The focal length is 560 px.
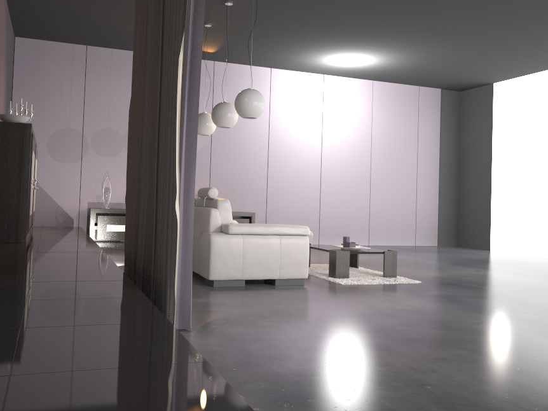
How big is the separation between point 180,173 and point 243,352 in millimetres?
1016

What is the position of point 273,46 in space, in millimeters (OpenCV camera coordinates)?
(-14, -2318, 8137)

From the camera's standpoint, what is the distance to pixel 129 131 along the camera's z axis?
4.40 m

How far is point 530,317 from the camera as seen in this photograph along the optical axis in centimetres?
402

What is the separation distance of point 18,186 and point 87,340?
12.2ft

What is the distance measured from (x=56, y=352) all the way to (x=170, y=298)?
114cm

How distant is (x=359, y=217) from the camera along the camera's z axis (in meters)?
10.1

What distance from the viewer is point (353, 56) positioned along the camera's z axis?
8.59 meters

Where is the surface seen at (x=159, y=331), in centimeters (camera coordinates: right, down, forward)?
(-38, 42, 189)

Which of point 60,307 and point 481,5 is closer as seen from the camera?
point 60,307

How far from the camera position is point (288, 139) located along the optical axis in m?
9.61

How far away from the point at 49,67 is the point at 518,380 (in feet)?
25.2

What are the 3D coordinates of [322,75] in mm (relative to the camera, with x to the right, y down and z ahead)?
(854, -2284, 9827)

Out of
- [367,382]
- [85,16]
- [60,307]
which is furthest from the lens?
[85,16]

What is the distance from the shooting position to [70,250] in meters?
4.42

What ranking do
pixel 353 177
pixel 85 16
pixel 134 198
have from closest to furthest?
pixel 134 198 → pixel 85 16 → pixel 353 177

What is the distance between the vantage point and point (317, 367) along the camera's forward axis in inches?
102

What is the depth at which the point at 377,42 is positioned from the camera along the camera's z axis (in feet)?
25.5

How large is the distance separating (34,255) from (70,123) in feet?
15.6

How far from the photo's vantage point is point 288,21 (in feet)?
22.8

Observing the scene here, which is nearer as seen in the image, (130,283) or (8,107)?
(130,283)

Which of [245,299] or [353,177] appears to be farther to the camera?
[353,177]

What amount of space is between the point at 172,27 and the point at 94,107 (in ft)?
19.4
